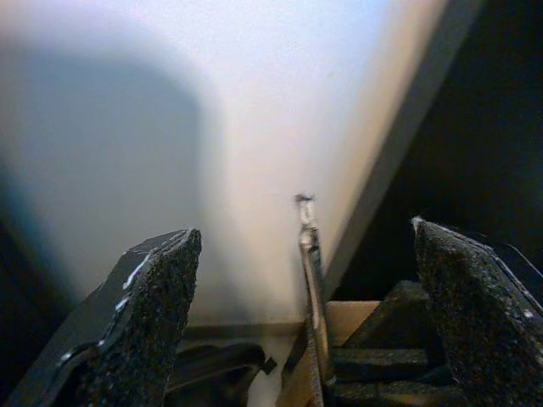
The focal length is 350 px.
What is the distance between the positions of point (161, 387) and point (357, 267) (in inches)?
12.24

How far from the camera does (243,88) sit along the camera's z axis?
0.36 meters

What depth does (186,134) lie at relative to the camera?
1.300 ft

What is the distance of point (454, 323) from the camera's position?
0.09 meters

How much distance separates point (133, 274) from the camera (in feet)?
0.24

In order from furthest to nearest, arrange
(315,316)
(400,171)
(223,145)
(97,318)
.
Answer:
(223,145), (315,316), (400,171), (97,318)

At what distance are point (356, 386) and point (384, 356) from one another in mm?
51

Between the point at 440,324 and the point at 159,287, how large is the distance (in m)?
0.07

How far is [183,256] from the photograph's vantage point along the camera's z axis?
0.10 metres

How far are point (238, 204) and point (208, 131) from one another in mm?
128

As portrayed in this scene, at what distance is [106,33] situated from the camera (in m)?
0.31

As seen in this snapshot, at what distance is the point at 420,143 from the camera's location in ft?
0.85

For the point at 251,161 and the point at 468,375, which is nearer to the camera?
the point at 468,375

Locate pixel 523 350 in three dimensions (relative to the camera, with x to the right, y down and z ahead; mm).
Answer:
(45, 27, 62)

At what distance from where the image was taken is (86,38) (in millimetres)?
309

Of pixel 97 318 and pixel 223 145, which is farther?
pixel 223 145

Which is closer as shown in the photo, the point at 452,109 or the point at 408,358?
the point at 452,109

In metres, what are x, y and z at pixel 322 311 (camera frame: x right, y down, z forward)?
(0.049, 0.107, 0.339)

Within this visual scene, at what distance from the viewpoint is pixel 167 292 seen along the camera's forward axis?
8.4cm

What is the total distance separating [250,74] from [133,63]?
11.3cm

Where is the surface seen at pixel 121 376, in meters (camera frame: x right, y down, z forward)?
(-0.028, 0.032, 0.063)

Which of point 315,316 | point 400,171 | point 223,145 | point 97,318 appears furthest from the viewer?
point 223,145

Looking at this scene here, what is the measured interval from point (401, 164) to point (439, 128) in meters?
0.04
